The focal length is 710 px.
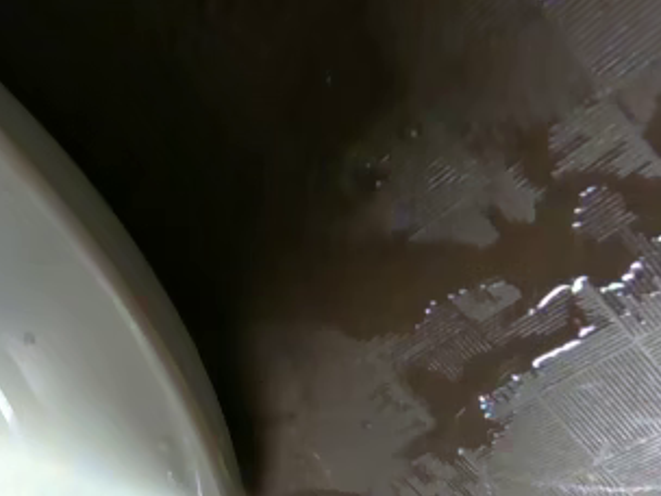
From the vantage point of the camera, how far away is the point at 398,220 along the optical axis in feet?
0.266

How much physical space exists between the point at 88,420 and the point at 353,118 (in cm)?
6.0

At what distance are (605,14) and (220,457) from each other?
2.79 inches

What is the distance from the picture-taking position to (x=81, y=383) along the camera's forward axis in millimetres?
98

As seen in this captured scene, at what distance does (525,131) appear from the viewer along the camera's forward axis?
7.5 cm

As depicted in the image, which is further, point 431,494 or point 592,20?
point 431,494

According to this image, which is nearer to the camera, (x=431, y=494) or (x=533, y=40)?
(x=533, y=40)

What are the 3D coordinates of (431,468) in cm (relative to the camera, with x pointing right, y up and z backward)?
(1.3, -3.0, -9.5)

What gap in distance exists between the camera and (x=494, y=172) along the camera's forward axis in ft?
0.254

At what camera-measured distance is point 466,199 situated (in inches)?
3.11

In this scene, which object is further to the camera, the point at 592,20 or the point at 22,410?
the point at 22,410

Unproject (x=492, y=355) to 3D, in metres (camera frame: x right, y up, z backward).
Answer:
(0.019, -0.013, -0.087)

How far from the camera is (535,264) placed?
81 millimetres

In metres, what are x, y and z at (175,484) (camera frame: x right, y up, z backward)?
(-0.024, -0.036, -0.102)

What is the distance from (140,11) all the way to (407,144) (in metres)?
0.032

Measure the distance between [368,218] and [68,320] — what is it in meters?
0.044

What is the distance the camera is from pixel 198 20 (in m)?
0.075

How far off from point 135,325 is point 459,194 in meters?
0.045

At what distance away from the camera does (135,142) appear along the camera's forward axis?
82 millimetres

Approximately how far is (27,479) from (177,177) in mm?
62

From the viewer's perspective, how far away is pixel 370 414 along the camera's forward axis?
0.305ft
